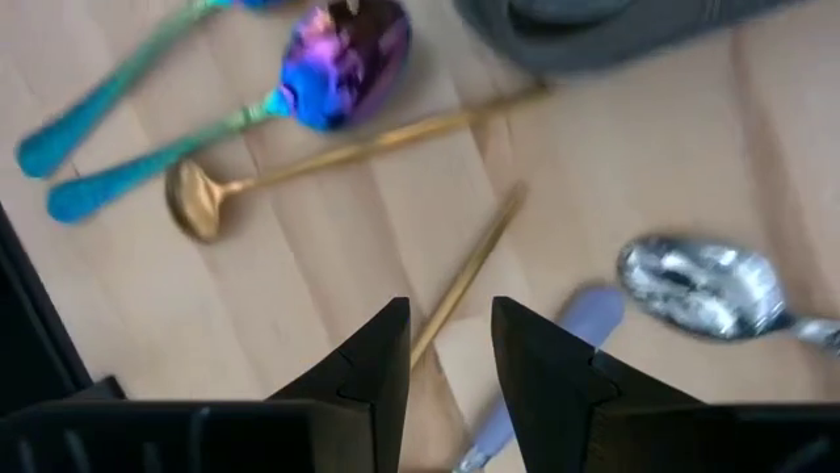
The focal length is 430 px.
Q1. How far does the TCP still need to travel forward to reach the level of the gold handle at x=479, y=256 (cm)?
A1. 6.0 cm.

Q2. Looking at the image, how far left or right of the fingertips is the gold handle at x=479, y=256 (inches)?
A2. Right 0.6 in.

